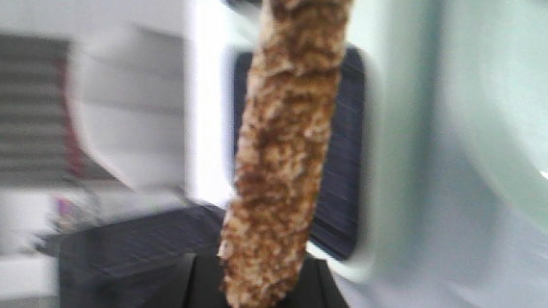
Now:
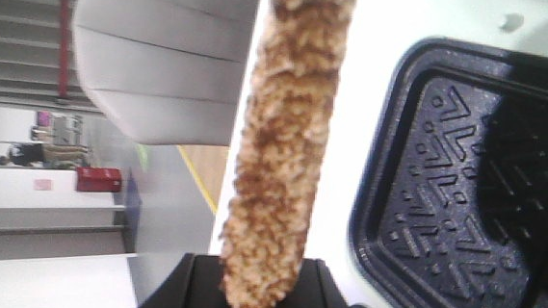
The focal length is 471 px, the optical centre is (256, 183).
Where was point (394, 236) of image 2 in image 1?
hidden
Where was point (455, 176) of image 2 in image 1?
hidden
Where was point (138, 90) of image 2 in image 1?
[132, 147]
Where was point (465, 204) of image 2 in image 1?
hidden
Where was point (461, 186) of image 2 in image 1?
hidden
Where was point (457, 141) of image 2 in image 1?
hidden
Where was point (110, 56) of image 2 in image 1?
[106, 122]
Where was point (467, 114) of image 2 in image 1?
hidden
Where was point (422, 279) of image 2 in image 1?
hidden
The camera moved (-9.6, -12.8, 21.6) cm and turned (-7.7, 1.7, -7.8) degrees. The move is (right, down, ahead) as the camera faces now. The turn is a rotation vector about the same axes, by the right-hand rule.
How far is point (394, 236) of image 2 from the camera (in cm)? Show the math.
Same point in image 1: hidden, so can't triangulate
Estimated depth ≈ 25.4 cm
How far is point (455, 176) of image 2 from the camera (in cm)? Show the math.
Same point in image 1: hidden, so can't triangulate
Estimated depth ≈ 21.9 cm
